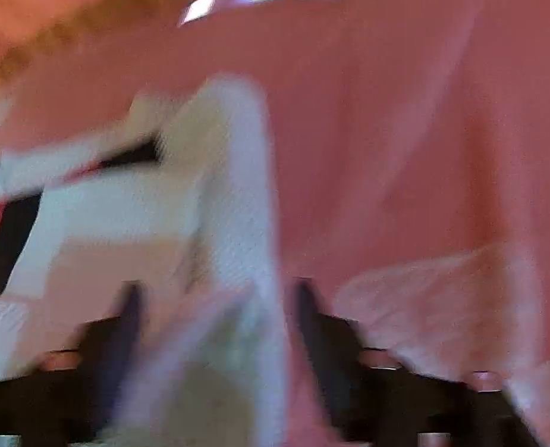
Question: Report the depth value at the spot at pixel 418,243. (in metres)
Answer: Roughly 0.212 metres.

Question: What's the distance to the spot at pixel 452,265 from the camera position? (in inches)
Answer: That's 7.9 inches.

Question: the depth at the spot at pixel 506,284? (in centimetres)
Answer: I'd estimate 18.5 centimetres.

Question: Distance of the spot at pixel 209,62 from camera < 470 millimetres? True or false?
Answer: True.

